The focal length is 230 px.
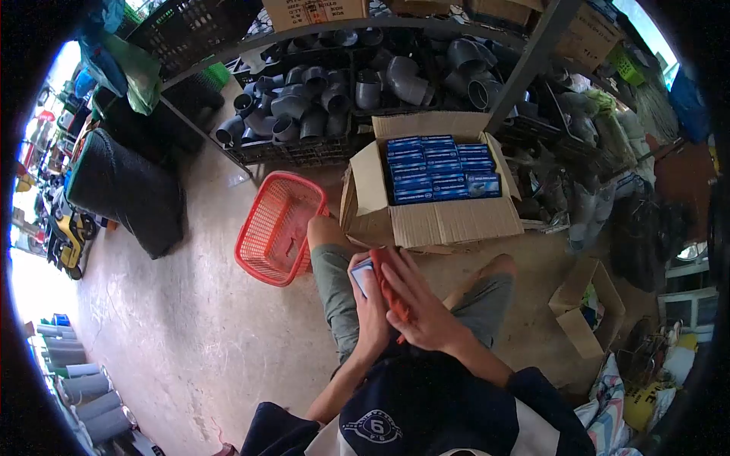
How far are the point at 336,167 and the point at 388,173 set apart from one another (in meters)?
0.49

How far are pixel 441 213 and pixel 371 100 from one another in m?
0.56

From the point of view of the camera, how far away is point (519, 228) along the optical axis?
1.613 feet

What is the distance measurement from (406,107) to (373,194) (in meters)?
0.47

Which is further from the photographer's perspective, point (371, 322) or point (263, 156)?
point (263, 156)

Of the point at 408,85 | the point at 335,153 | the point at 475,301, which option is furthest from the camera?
the point at 335,153

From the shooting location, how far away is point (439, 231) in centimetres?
52.1

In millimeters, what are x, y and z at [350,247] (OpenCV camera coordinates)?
(-47, 37, 575)

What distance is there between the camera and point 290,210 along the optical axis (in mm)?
1132

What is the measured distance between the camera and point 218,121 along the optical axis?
4.318ft

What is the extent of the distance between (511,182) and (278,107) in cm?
89.4

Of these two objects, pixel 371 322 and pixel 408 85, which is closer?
pixel 371 322

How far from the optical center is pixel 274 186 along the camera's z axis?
1003 millimetres

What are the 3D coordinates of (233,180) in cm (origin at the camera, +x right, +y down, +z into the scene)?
(-82.5, -31.5, 121.8)

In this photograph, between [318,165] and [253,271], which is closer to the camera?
[253,271]

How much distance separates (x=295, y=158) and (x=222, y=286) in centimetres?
79.9

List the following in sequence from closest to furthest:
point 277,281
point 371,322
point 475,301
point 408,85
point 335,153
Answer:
point 371,322 → point 475,301 → point 408,85 → point 277,281 → point 335,153

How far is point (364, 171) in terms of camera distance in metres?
0.66

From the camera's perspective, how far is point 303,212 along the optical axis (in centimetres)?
116.9

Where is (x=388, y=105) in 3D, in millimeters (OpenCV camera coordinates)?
(74, -504, 830)

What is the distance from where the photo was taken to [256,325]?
1.02 meters

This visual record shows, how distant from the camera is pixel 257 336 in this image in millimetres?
1005

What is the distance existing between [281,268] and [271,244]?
127mm
